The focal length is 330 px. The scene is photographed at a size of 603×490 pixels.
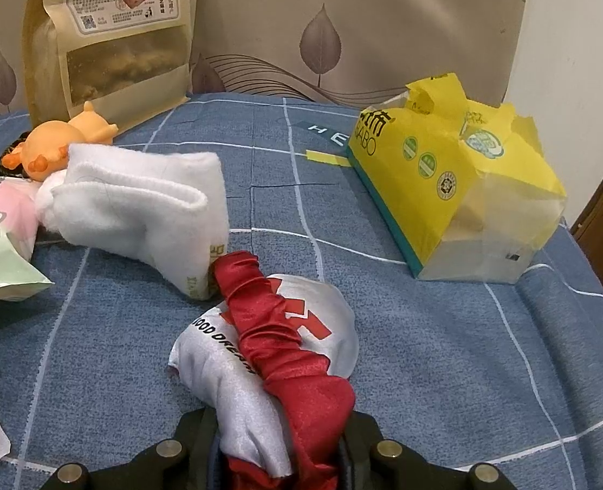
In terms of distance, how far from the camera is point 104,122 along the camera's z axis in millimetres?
203

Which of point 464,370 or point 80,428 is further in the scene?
point 464,370

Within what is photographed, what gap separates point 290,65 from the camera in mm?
382

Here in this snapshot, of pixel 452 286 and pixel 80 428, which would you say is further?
pixel 452 286

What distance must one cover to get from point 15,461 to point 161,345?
8.0 centimetres

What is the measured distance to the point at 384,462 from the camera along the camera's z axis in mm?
65

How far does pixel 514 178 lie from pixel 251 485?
0.582 feet

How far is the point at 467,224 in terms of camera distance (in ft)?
0.537

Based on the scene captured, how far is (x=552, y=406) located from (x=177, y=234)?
0.692ft

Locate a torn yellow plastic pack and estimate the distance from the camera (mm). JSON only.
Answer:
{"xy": [454, 176], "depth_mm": 160}

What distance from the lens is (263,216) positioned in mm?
200

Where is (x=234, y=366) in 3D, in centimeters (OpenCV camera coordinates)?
(-1.9, 3.5, 9.0)

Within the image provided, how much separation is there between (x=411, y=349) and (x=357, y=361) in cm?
3.1

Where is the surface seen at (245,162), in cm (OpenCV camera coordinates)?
(-4.1, -6.4, 24.8)

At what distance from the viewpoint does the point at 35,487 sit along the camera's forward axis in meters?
0.063

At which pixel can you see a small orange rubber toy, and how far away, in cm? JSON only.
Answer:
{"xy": [58, 147], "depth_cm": 16.0}

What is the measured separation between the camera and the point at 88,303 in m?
0.128

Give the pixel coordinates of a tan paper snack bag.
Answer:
(112, 20)

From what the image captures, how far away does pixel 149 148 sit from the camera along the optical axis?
0.809ft

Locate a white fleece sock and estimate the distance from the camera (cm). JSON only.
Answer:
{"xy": [146, 199], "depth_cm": 11.1}

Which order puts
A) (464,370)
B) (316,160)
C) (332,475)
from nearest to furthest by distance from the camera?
1. (332,475)
2. (464,370)
3. (316,160)
